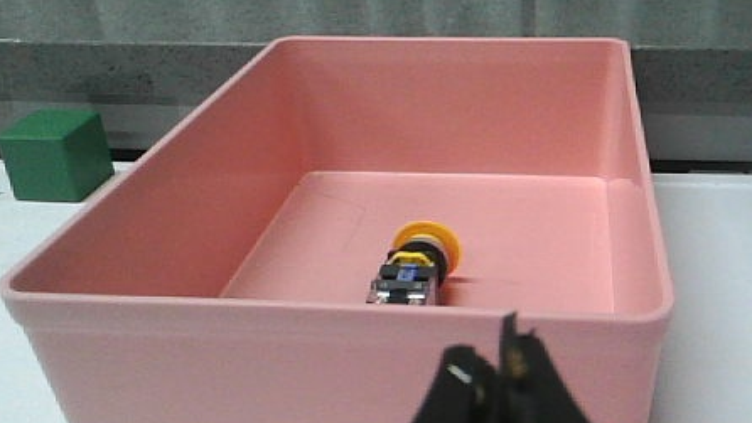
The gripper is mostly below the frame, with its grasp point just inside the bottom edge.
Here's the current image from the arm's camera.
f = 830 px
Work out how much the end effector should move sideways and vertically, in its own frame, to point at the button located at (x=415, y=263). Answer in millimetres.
left by 38 mm, down by 116 mm

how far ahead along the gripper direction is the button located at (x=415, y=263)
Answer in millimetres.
280 mm

